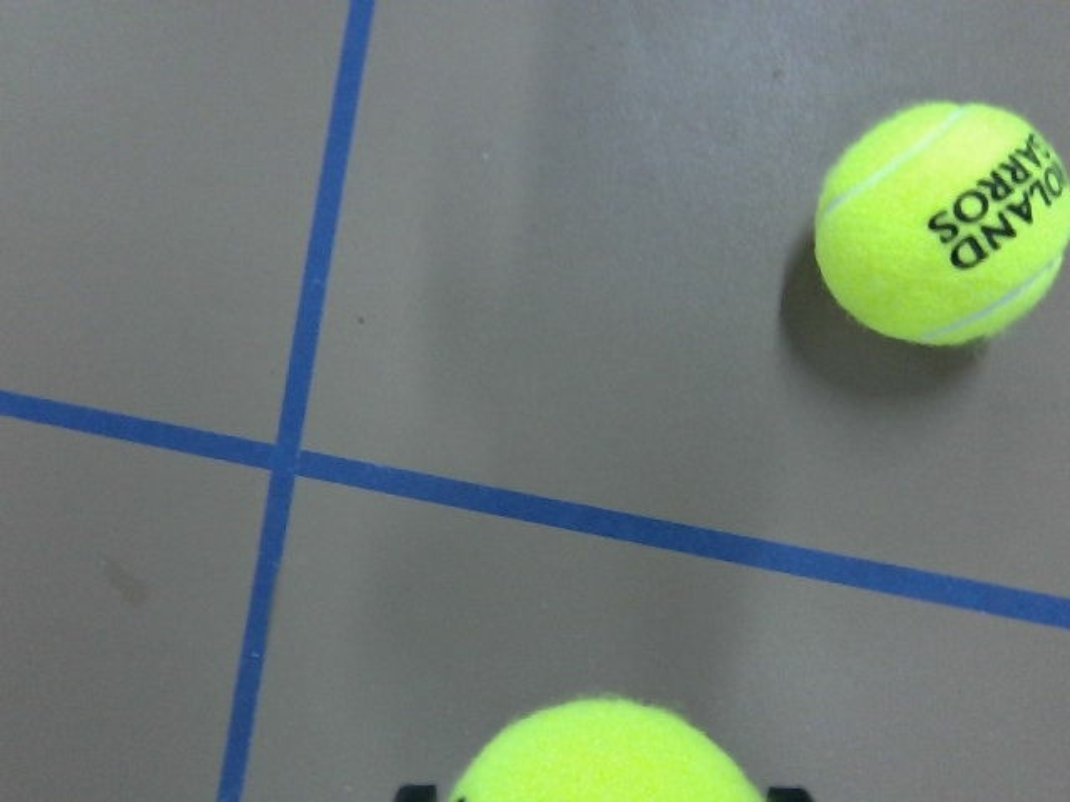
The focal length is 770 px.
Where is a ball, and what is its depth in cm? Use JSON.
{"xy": [942, 224], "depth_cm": 20.6}
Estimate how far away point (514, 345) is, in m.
0.29
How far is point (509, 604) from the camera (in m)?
0.29
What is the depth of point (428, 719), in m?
0.29
